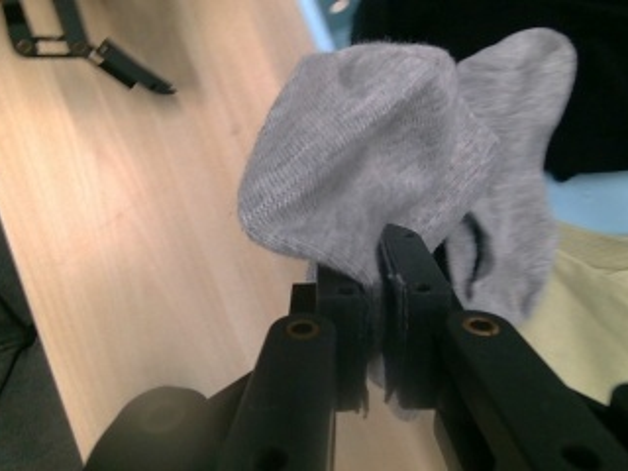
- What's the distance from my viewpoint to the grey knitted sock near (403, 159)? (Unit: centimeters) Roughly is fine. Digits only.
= 11
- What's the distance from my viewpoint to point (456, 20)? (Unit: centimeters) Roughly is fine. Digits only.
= 21
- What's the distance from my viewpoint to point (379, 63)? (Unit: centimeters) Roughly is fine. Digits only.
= 11
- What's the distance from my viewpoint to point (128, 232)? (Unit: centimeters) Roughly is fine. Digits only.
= 25
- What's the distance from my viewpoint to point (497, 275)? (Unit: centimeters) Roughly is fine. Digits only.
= 18
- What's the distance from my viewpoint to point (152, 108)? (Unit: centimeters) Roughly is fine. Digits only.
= 25
